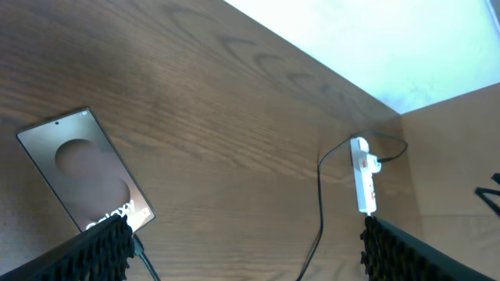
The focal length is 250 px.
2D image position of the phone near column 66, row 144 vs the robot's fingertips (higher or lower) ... higher
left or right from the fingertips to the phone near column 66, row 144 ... left
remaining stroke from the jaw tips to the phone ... 19 centimetres
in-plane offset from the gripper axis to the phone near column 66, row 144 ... left 21 centimetres; down 6 centimetres
